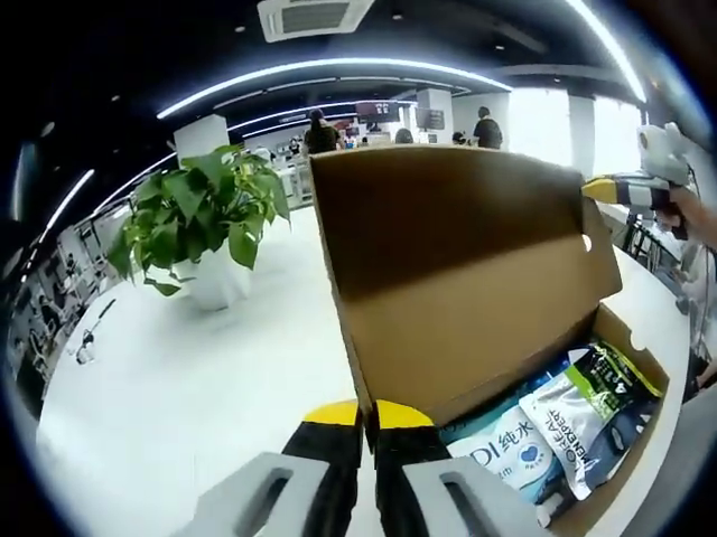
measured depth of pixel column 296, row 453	0.2 feet
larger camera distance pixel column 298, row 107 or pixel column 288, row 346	pixel column 298, row 107
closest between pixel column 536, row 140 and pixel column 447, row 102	pixel column 536, row 140
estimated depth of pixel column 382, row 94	14.6 feet
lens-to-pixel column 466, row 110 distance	13.0 feet
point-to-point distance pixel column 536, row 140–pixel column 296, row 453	17.7 feet
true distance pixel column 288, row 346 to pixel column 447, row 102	20.6 feet
